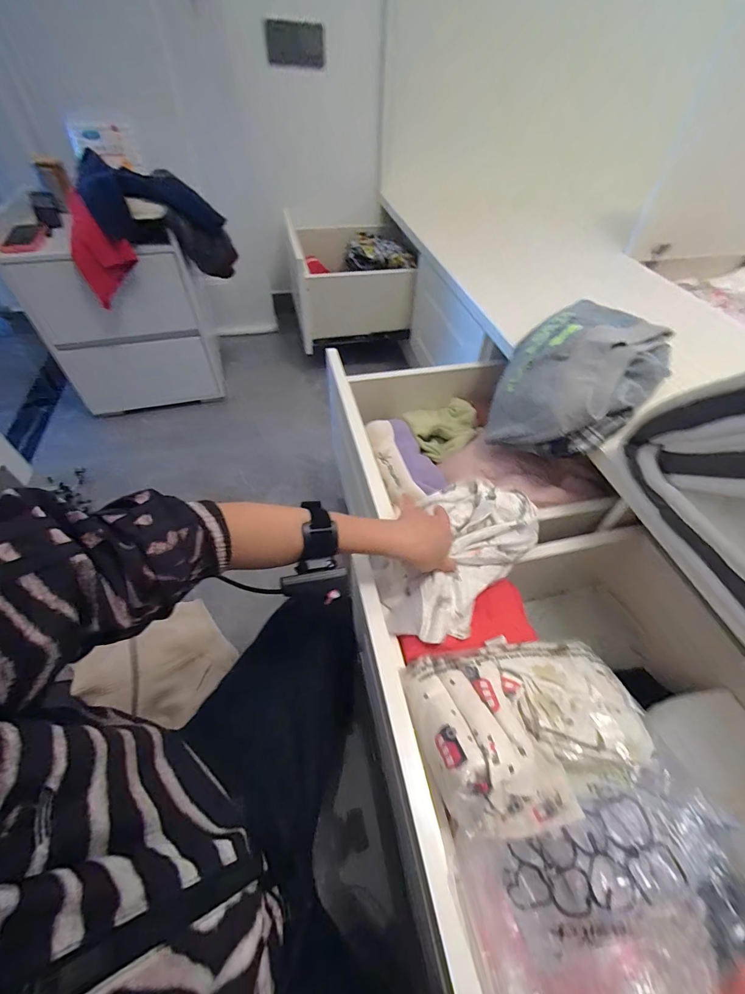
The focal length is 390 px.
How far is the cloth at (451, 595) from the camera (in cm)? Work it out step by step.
Edge pixels: (505, 490), (394, 636)
Physical size ≈ 25.1 cm
Size in the image = √((505 − 394)² + (636 − 490)²) = 183 px
Depth = focal length × physical size / size in the image = 390 × 25.1 / 183 = 53.5 cm
